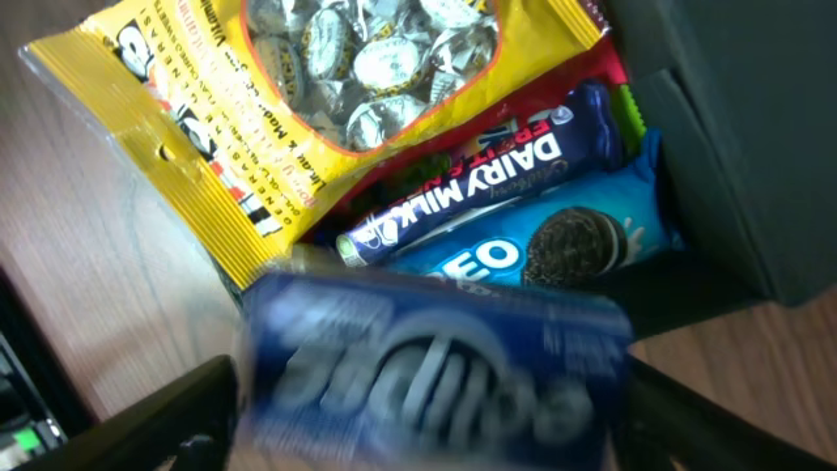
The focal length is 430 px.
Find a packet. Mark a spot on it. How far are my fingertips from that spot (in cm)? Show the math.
Where the fingertips would meet: pixel (413, 389), depth ≈ 9.5 cm
Packet: pixel (423, 373), depth ≈ 7.5 cm
Ahead = object depth - fingertip depth = 7.5 - 9.5 = -2.0 cm
Right of the fingertips ≈ 0.2 cm
Down from the fingertips ≈ -1.0 cm
Straight-line distance = sqrt(ahead^2 + right^2 + down^2) = sqrt((-2.0)^2 + 0.2^2 + (-1.0)^2) = 2.2 cm
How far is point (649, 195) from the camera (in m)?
0.16
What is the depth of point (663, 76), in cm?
12.8
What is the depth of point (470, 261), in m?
0.18
